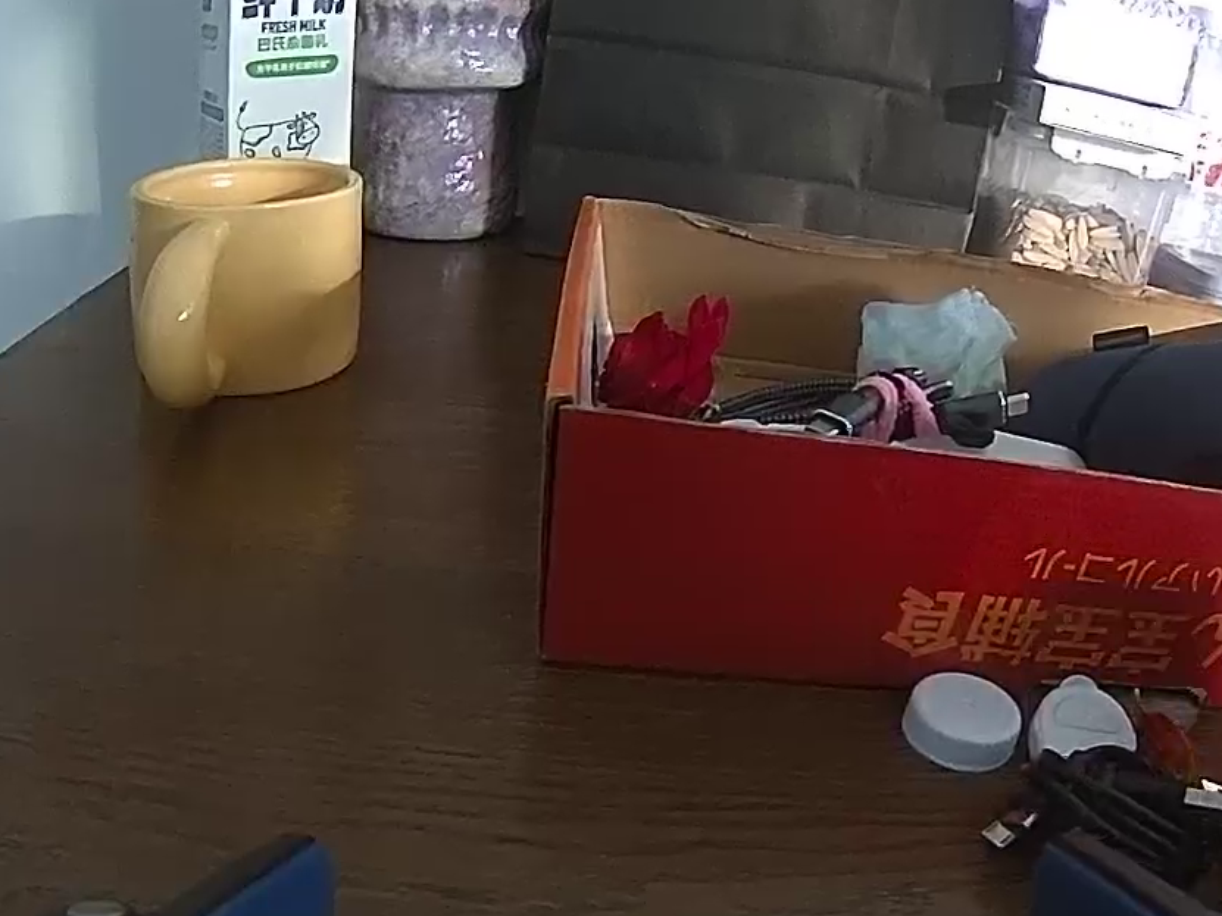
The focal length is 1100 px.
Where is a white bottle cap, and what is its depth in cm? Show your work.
Location: (965, 724)
Endpoints: (907, 704), (1016, 740)
Size in the image = sqrt((1016 - 907)^2 + (740 - 704)^2) = 115 px
Physical size: about 2.9 cm
Distance = focal length * physical size / size in the image = 1100 * 2.9 / 115 = 27.7 cm
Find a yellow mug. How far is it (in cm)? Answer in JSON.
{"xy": [246, 272], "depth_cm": 37.1}
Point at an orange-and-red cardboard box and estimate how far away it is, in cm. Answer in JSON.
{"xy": [694, 544], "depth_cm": 25.9}
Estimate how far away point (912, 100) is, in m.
0.573
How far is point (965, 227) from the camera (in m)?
0.604
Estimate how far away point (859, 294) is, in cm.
45.9
